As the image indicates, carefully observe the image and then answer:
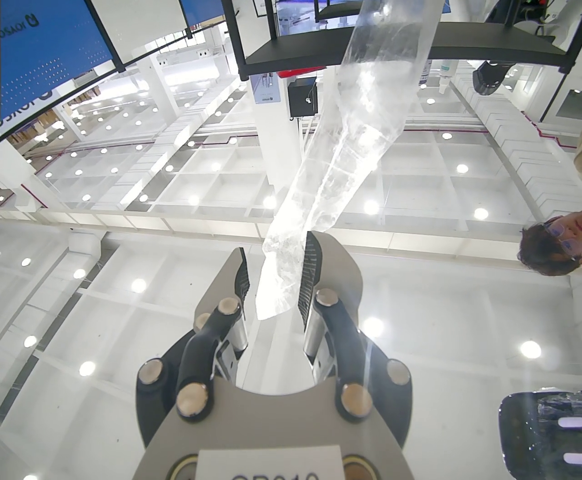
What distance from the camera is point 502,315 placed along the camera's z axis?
9.555 ft

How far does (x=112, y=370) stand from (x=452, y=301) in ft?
17.412

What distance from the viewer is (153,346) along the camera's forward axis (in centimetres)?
344.9

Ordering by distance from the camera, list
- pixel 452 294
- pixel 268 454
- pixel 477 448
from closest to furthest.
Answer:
pixel 268 454, pixel 477 448, pixel 452 294

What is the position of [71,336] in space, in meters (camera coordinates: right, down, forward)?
(-3.673, 1.620, 3.641)

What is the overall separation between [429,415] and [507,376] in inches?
46.07

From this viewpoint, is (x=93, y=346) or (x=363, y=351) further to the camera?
(x=93, y=346)

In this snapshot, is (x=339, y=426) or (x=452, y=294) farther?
(x=452, y=294)

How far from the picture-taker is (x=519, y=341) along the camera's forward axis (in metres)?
2.723

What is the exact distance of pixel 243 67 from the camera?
0.568 m

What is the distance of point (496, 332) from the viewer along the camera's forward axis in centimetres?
280.2

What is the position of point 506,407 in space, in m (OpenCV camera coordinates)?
(0.395, 0.288, 0.347)

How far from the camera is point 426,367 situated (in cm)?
275.6

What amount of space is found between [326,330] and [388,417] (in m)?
0.030

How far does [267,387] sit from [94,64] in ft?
12.503

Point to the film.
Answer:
[363, 137]

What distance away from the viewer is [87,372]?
3415mm

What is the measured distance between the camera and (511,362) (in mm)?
2636
